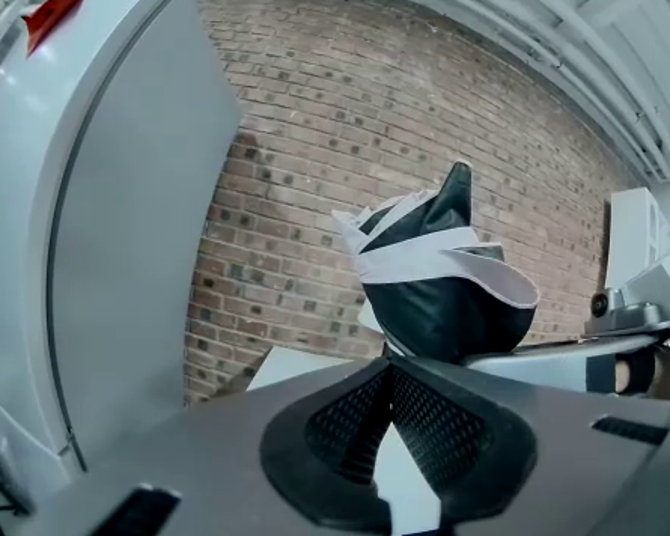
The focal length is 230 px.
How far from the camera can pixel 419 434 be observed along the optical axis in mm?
83

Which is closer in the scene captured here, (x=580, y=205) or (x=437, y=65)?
(x=437, y=65)

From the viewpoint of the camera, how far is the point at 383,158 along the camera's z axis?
0.783 m

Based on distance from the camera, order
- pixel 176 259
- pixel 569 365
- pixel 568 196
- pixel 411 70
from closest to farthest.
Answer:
pixel 569 365, pixel 176 259, pixel 411 70, pixel 568 196

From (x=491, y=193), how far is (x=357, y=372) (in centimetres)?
104.4

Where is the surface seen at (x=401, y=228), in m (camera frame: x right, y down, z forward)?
(0.034, -0.021, 0.113)

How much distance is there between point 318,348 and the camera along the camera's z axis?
2.692 ft

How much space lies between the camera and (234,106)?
1.994 ft

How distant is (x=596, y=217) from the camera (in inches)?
33.62

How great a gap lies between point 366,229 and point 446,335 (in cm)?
7.2

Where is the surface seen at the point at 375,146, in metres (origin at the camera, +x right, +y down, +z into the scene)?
(0.139, -0.456, 0.779)

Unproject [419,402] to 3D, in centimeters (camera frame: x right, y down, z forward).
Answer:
(3.3, 5.7, 8.3)

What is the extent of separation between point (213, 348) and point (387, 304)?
2.895 feet

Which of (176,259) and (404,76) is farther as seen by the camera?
(404,76)

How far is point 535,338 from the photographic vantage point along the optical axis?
871 mm

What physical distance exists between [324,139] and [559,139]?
53.47 inches

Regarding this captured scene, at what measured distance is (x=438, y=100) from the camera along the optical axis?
772 mm

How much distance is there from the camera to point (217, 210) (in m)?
0.774

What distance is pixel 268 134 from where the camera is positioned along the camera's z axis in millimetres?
762

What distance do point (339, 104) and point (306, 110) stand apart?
0.129 meters

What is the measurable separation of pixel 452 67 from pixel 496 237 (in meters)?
0.862

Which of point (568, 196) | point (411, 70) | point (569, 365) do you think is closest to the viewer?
point (569, 365)

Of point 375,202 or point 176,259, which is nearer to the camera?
point 176,259
